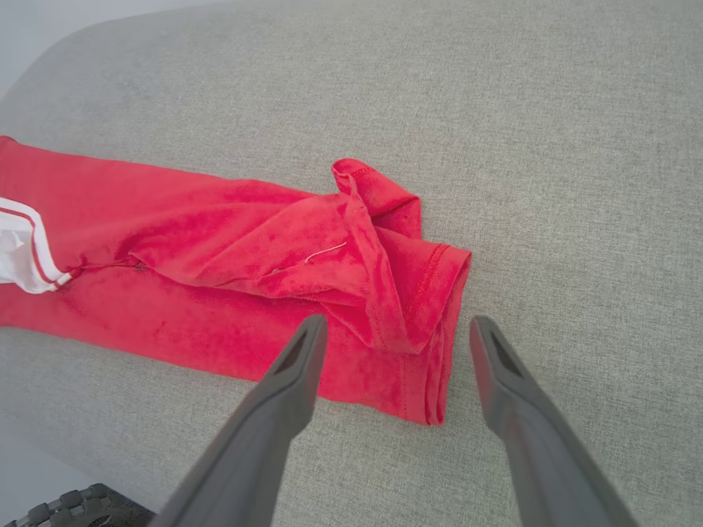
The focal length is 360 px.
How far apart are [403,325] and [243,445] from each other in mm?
99

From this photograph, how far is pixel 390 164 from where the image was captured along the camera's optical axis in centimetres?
24.7

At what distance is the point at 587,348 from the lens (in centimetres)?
17.1

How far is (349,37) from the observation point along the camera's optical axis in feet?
1.069

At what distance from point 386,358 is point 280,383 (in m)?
0.108

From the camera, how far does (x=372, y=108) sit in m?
0.274

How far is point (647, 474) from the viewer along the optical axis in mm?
146

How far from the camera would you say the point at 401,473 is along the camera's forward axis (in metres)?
0.183

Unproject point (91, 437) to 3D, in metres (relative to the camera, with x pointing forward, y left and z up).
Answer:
(0.264, 0.177, -0.119)

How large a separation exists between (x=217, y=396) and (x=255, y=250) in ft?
0.323

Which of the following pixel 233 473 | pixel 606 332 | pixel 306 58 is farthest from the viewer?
pixel 306 58

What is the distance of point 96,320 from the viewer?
266mm

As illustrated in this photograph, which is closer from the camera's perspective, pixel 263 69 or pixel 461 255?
pixel 461 255

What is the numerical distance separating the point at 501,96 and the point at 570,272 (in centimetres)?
13.7

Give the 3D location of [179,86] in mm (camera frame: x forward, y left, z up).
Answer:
(366, 165, 171)

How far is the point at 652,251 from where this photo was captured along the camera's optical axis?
0.178 m

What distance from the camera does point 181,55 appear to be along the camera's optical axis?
39.6 centimetres

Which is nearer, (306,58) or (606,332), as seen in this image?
(606,332)

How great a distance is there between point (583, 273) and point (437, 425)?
11.3 centimetres

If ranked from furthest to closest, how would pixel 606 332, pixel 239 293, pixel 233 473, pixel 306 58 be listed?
pixel 306 58 → pixel 239 293 → pixel 606 332 → pixel 233 473

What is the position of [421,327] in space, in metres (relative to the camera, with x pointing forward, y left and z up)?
(0.177, -0.035, -0.032)

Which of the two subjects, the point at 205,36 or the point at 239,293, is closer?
the point at 239,293

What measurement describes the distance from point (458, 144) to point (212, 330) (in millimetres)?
196
